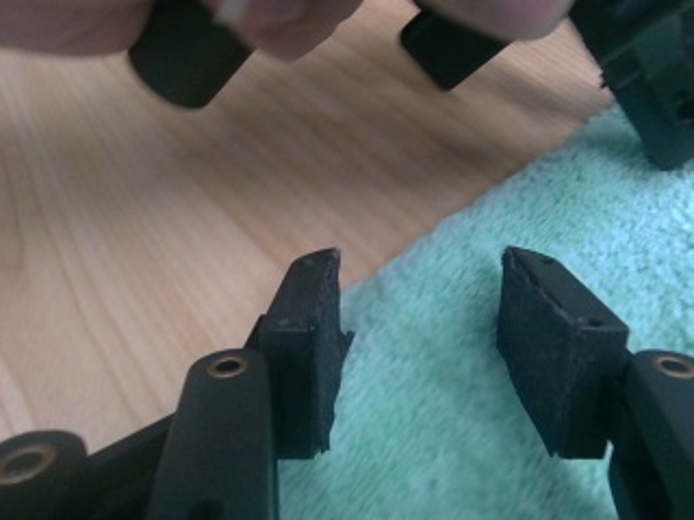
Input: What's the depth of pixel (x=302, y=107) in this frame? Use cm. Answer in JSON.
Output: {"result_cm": 16.1}
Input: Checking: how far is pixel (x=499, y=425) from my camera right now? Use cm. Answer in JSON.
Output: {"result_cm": 8.2}
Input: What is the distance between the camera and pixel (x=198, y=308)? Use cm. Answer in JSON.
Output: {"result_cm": 12.5}
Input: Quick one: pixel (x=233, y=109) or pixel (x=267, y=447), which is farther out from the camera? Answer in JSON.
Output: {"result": "pixel (x=233, y=109)"}
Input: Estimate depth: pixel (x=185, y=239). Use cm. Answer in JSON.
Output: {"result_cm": 13.7}
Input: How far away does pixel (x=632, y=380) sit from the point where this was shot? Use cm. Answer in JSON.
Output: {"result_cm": 6.1}
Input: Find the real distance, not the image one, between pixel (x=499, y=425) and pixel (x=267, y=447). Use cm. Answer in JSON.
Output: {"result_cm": 4.7}
